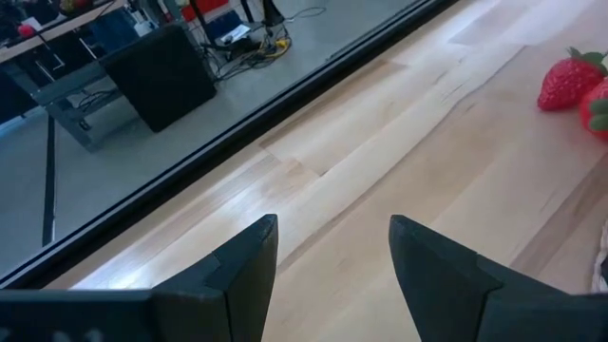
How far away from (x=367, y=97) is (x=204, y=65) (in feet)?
7.144

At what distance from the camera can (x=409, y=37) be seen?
358 mm

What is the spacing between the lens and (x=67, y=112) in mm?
2212

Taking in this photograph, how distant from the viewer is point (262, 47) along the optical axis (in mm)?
2748

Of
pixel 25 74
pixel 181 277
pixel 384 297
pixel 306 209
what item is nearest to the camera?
pixel 181 277

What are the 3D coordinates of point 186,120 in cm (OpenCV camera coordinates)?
(-84.8, -38.0, 216.8)

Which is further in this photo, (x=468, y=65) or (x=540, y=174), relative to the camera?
(x=468, y=65)

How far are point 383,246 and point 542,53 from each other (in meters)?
0.232

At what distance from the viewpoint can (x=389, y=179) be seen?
0.217 metres

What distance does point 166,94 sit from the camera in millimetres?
2112

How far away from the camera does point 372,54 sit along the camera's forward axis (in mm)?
346

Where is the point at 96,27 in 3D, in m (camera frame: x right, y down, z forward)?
(-1.462, -1.021, 2.115)

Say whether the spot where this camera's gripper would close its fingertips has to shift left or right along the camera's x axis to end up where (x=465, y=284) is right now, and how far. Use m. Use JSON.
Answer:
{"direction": "right", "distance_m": 0.023}

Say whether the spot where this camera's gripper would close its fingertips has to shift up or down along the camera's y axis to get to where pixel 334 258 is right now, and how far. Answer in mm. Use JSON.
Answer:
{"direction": "down", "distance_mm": 32}

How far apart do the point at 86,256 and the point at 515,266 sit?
304 mm

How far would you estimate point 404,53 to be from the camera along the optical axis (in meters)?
0.336

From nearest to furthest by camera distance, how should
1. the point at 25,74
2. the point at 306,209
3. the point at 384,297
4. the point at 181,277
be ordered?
the point at 181,277 < the point at 384,297 < the point at 306,209 < the point at 25,74

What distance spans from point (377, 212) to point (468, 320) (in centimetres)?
13.8

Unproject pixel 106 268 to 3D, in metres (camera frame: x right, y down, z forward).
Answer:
(-0.155, 0.074, 0.237)

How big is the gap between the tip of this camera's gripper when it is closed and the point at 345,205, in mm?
104

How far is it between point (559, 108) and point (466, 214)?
0.367 ft

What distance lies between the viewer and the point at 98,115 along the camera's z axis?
9.192 ft

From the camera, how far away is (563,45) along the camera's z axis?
26.2 cm

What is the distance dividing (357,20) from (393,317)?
284.7 centimetres

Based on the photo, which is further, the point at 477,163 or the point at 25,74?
the point at 25,74

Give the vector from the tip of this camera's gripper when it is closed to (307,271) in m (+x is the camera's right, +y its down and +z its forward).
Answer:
(-0.010, 0.039, 0.075)

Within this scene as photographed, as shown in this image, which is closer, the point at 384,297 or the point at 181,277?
the point at 181,277
